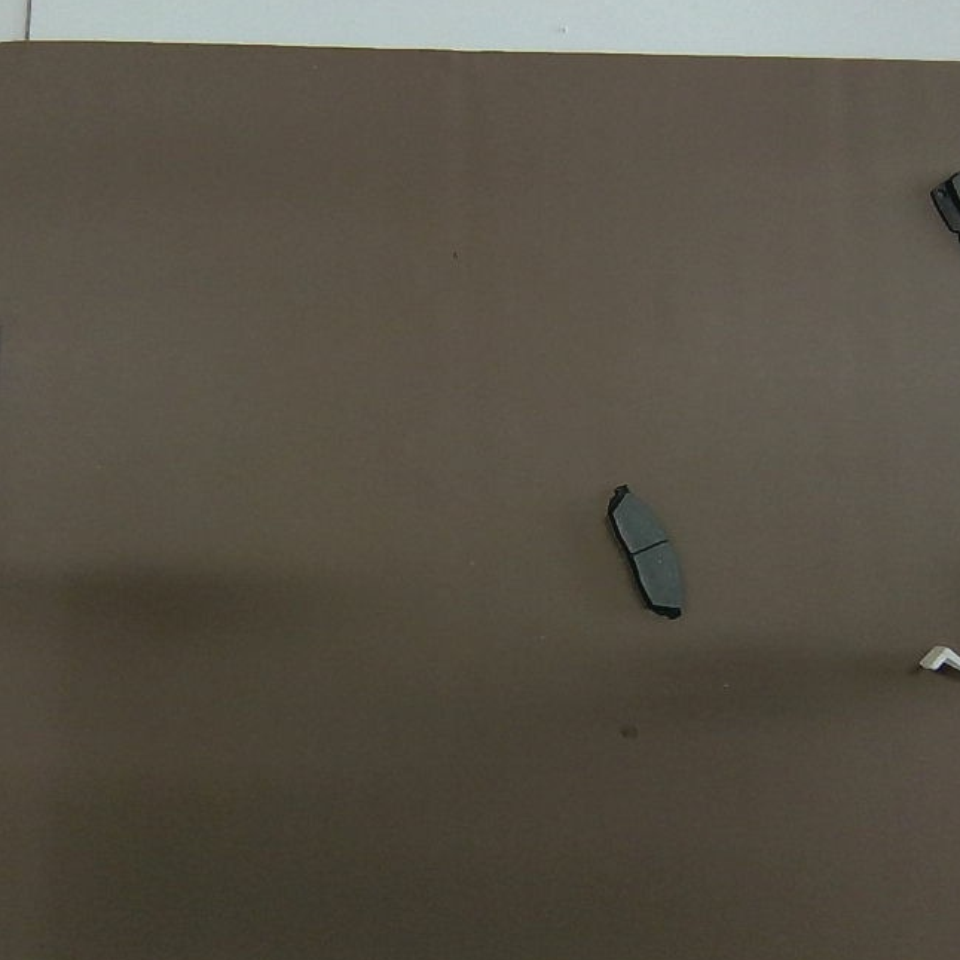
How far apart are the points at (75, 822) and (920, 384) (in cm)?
80.8
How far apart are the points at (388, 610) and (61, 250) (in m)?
0.43
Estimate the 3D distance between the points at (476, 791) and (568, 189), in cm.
52.9
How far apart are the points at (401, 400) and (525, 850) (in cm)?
38.9
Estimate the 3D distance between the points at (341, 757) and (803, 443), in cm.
47.8
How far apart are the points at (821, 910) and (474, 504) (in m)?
0.43
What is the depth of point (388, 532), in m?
0.87
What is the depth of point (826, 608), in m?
0.86
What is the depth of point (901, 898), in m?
0.83
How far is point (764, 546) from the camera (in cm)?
87.1
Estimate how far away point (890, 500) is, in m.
0.88
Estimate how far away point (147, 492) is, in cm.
87.4
